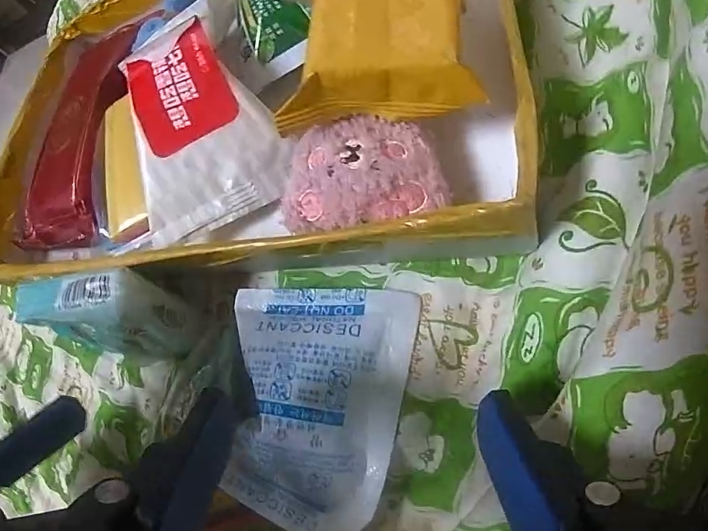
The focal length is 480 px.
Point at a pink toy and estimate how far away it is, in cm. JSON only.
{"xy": [362, 168], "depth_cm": 14.7}
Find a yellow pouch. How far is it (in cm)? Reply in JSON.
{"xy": [384, 27], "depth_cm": 13.4}
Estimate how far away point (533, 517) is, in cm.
7.6
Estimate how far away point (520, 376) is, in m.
0.133
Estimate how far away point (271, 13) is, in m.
0.191
